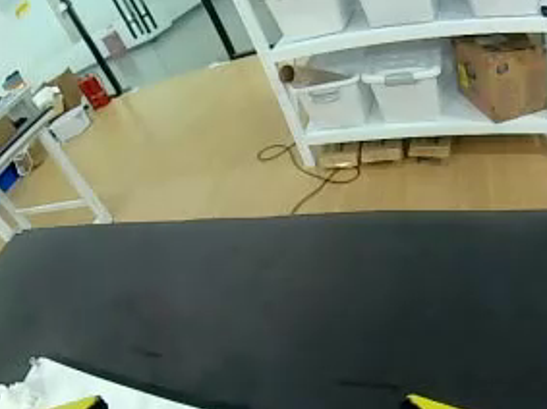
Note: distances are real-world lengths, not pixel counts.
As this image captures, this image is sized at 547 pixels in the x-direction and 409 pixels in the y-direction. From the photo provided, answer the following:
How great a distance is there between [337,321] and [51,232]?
0.56m

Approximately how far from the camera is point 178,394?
316 mm

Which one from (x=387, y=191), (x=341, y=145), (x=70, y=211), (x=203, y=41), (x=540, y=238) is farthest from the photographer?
(x=203, y=41)

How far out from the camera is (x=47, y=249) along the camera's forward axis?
2.012 ft

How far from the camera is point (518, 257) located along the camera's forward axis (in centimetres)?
29.1

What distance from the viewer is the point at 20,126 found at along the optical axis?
171.9 cm

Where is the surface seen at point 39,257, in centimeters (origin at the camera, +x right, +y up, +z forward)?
(-39.3, -7.8, 60.5)

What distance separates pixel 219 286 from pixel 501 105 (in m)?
1.29

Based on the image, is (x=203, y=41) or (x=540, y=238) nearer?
(x=540, y=238)

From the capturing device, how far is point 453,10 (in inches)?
46.84

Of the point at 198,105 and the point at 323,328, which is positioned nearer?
the point at 323,328

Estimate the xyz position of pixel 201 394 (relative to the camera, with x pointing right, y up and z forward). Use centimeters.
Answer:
(-6.0, -15.6, 30.8)

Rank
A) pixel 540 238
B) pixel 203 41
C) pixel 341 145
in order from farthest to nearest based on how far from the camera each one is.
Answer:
pixel 203 41 → pixel 341 145 → pixel 540 238

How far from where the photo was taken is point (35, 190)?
2.95 metres

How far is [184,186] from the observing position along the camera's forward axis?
2034 mm

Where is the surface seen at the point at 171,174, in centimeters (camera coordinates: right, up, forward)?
(-55.3, 17.1, 218.0)

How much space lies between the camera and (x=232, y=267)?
41.3 centimetres

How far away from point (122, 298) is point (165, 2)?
3.22 meters

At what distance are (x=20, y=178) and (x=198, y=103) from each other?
2.02 meters

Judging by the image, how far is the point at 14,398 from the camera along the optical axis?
33.4cm

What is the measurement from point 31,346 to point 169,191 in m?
1.65

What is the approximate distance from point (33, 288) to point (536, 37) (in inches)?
63.03

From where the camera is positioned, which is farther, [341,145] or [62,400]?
[341,145]
